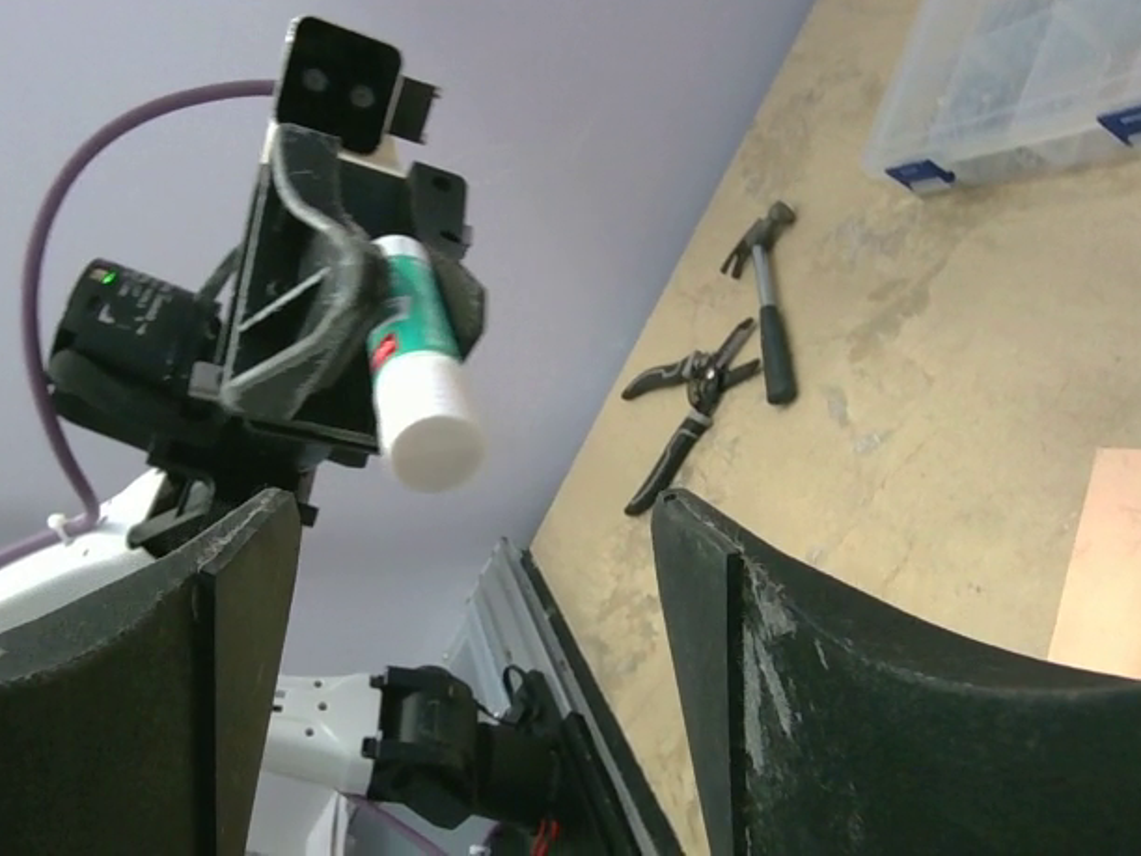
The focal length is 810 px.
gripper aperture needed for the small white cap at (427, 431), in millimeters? 19 millimeters.
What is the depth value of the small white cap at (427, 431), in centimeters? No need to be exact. 16 centimeters.
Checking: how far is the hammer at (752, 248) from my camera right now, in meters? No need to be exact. 0.60 meters.
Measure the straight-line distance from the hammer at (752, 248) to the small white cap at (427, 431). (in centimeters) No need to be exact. 51 centimeters.
